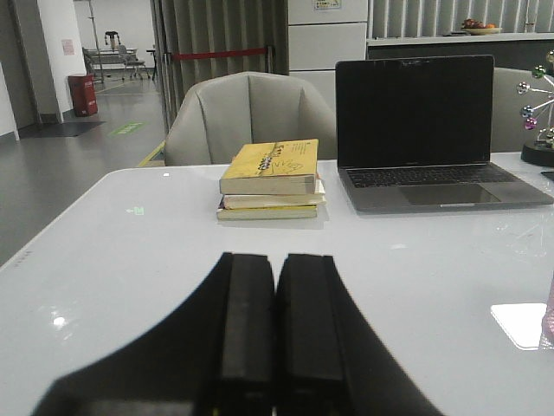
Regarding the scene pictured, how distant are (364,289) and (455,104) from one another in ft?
1.68

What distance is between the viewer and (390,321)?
1.357 ft

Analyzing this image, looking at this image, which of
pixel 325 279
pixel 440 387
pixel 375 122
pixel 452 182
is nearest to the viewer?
pixel 325 279

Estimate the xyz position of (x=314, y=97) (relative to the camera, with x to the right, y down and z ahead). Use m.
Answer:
(0.101, -0.249, 1.162)

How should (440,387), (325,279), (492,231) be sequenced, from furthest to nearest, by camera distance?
(492,231) → (440,387) → (325,279)

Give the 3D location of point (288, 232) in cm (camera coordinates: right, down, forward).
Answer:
(1.6, 6.3, 60.5)

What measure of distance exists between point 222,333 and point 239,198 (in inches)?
22.22

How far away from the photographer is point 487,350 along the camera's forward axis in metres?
0.37

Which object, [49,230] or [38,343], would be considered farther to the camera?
[49,230]

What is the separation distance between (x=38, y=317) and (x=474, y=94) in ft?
2.60

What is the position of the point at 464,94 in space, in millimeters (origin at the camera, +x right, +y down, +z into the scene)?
(357, -179, 817)

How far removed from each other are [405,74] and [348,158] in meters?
0.19

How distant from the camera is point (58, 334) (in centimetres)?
41.8

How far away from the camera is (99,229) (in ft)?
2.11

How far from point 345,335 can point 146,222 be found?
0.61 metres

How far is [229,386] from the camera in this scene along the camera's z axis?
73 mm

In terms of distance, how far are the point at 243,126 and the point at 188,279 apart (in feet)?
2.46

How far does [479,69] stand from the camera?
0.81 m

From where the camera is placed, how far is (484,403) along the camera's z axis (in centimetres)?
32.1

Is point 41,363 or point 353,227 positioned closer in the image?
point 41,363

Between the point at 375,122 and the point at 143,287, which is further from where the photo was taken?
the point at 375,122

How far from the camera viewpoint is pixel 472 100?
820 mm

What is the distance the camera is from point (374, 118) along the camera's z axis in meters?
0.82
